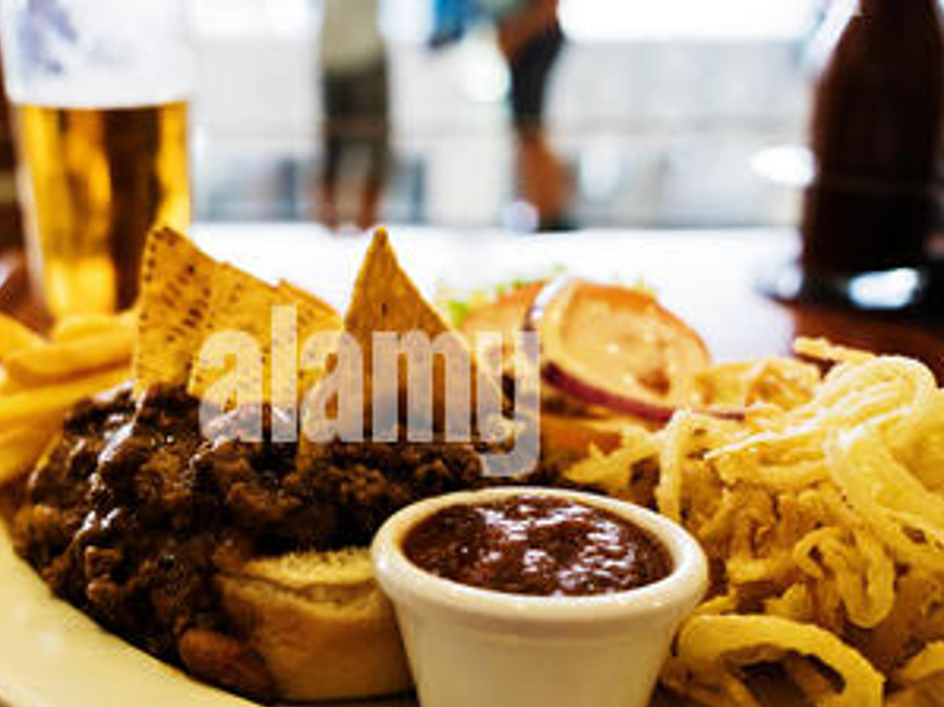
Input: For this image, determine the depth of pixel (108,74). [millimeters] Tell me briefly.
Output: The range from the camera to pixel (108,74) is 643 mm.
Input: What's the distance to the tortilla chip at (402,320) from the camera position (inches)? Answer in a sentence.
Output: Relative to the camera, the tortilla chip at (402,320) sits at a depth of 17.3 in.
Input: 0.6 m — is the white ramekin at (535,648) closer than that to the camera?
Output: Yes
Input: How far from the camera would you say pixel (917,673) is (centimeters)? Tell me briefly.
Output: The camera is separated from pixel (917,673) by 41.5 cm.
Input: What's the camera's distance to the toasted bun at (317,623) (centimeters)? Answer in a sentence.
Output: Along the camera's viewing axis, the toasted bun at (317,623) is 41.6 cm out.
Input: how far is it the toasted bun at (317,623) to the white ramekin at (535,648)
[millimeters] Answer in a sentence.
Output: The actual distance between the toasted bun at (317,623) and the white ramekin at (535,648) is close to 54 mm.
